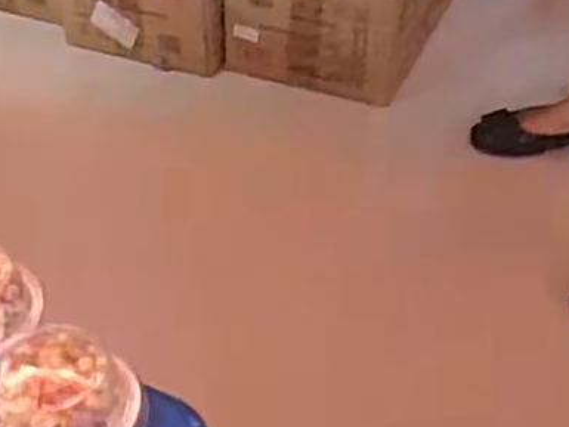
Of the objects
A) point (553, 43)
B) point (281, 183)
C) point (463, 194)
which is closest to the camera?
point (553, 43)

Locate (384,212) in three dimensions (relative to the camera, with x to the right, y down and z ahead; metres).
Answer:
(0.163, -0.003, 1.640)

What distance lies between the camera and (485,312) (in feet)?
5.08

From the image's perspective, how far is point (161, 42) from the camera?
5.158ft

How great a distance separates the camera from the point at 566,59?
141.6 cm

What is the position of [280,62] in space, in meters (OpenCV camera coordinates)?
(-0.007, -0.228, 1.509)

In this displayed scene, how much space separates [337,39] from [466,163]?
0.29m

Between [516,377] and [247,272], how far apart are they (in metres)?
0.50

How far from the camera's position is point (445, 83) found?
153.4 centimetres

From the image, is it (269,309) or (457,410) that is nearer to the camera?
(457,410)

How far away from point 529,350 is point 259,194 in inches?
20.98

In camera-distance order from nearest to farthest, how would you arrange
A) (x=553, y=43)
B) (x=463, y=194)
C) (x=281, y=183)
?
(x=553, y=43) → (x=463, y=194) → (x=281, y=183)

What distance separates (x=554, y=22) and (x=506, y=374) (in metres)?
0.52

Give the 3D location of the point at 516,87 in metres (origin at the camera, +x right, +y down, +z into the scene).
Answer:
(0.336, -0.183, 1.472)

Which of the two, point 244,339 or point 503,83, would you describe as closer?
point 503,83

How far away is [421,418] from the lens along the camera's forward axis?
1.60 metres

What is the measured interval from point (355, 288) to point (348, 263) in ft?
0.14

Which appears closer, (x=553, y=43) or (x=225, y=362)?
(x=553, y=43)

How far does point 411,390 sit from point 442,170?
1.165 ft

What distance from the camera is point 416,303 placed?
63.70 inches

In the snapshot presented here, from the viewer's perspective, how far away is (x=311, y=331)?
1.72m

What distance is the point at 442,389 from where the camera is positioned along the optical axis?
5.194 feet

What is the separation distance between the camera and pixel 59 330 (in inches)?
16.82
